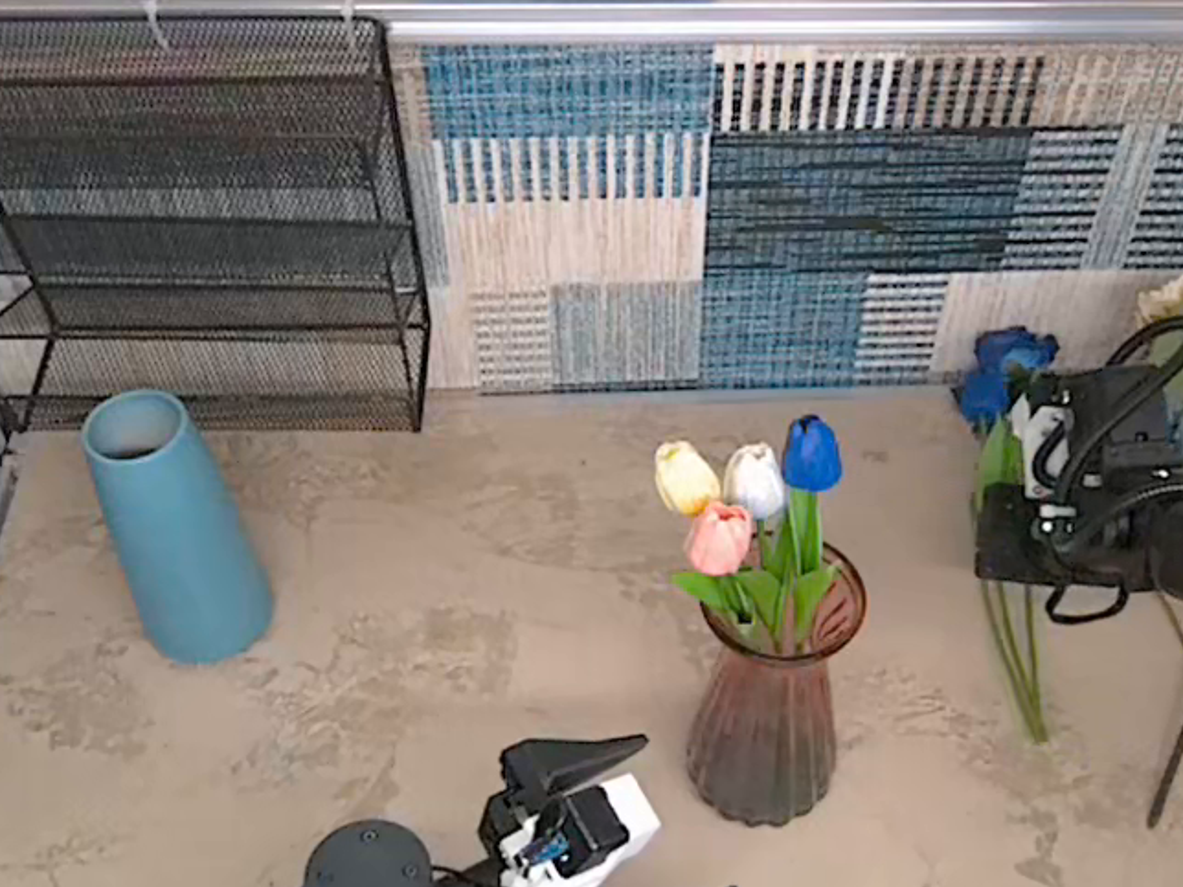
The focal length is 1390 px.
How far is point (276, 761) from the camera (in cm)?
100.8
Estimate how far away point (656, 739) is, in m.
1.006
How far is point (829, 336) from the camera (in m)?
1.255
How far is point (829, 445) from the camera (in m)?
0.792
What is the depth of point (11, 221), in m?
1.098
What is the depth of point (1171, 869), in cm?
95.8
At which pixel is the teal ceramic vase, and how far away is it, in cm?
(202, 594), 100.6 cm
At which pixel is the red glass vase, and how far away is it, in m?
(761, 739), 1.020 m
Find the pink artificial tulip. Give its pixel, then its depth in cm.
(721, 538), 74.2 cm
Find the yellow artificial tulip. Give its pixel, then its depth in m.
(676, 469), 0.769 m
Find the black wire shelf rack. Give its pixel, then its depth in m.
(212, 217), 1.130 m
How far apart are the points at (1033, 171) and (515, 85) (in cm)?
42.3
